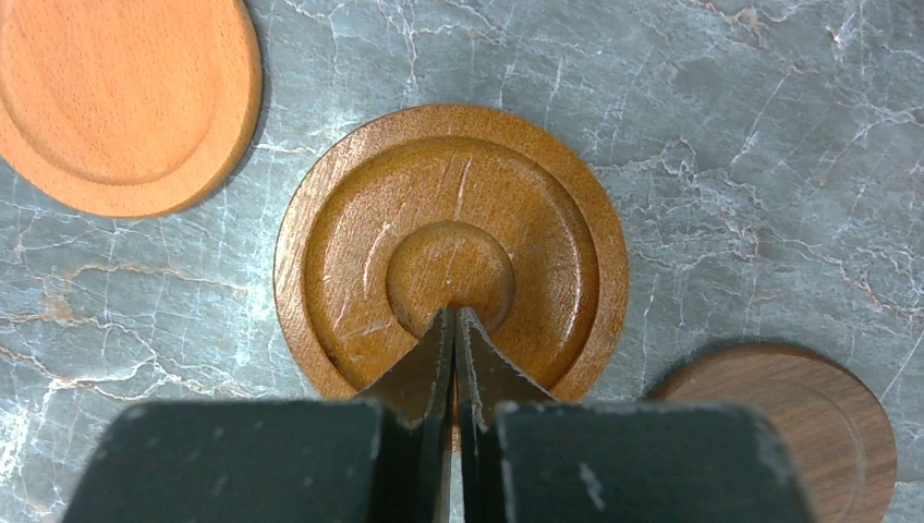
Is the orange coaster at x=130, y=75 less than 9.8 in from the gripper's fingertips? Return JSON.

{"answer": true}

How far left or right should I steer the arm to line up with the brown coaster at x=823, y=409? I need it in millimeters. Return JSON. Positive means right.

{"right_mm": 120}

